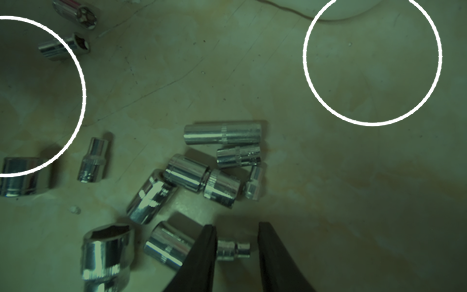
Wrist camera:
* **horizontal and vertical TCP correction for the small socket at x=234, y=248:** left: 1 millimetre, then down: 7 millimetres
